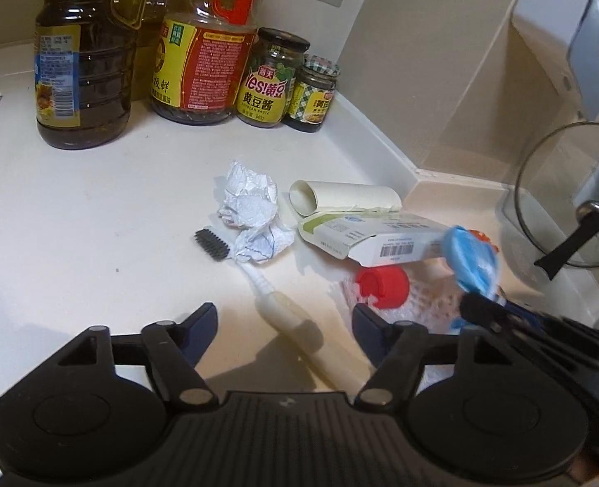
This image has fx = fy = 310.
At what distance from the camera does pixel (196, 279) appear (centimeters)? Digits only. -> 20
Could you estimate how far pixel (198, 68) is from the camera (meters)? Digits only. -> 0.27
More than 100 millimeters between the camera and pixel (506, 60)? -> yes
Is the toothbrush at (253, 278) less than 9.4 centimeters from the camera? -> no
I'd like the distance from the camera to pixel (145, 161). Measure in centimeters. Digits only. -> 26
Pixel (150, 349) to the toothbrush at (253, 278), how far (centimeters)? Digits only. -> 14
